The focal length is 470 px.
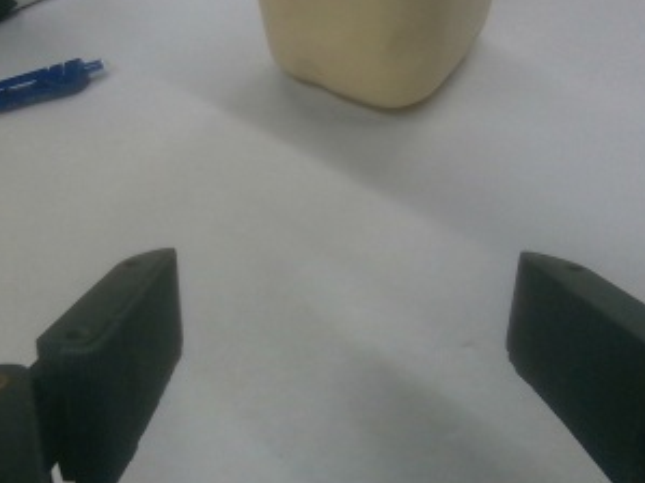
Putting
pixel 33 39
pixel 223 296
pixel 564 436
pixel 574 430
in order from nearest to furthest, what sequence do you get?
pixel 574 430, pixel 564 436, pixel 223 296, pixel 33 39

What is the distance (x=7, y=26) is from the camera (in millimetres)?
267

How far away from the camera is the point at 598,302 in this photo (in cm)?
7.7

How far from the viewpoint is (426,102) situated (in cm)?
21.1

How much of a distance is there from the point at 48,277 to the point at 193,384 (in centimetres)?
7.4

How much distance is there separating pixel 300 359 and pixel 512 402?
2.51 inches

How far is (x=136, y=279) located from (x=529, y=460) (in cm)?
11.5

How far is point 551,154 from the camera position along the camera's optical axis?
7.49 inches

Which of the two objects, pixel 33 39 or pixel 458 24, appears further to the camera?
pixel 33 39

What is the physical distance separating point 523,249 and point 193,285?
0.384 ft

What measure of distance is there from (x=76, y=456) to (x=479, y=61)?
225 millimetres

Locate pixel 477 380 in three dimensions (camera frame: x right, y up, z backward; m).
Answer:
(0.047, -0.042, -0.143)

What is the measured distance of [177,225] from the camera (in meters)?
0.181

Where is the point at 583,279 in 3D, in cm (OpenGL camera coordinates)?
(4.6, -0.7, -8.5)

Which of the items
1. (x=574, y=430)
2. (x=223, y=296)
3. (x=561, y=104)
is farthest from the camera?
(x=561, y=104)

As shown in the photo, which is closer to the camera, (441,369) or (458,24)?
(441,369)

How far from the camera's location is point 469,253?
0.167m

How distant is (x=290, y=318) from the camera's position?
0.514 ft

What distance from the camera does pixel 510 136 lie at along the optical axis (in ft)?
0.646

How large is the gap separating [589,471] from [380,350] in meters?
0.063

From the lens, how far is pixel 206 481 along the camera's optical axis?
0.130 m

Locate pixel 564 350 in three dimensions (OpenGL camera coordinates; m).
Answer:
(0.042, -0.019, -0.084)

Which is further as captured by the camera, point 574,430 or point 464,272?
point 464,272
